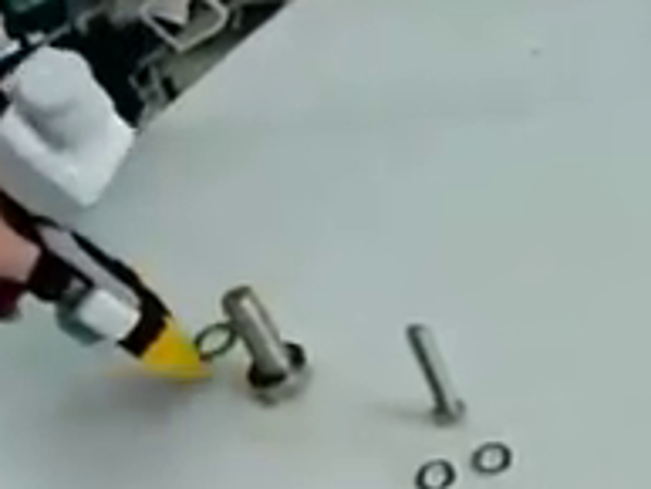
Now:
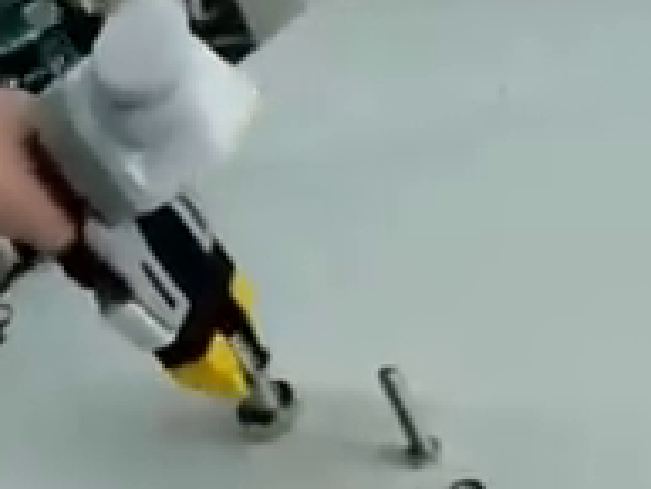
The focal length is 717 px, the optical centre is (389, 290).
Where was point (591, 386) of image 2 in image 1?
[617, 356]
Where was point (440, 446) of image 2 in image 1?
[465, 408]
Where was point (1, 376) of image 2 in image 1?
[22, 328]
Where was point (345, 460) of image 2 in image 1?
[368, 420]
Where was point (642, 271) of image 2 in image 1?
out of view
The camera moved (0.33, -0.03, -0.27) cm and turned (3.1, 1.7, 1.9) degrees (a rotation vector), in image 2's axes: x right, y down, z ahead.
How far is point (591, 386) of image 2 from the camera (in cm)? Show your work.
In image 1: (617, 356)
Lens distortion: too large to triangulate
Depth by eye ≈ 35.1 cm
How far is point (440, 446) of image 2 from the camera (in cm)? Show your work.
In image 1: (465, 408)
Lens distortion: small
Corrected for the turn = (465, 408) rotated by (-3.1, -1.7, -1.9) degrees = (449, 446)
Disparity in x = 449 - 440 = 9 px, too small to triangulate
Depth by eye ≈ 35.3 cm
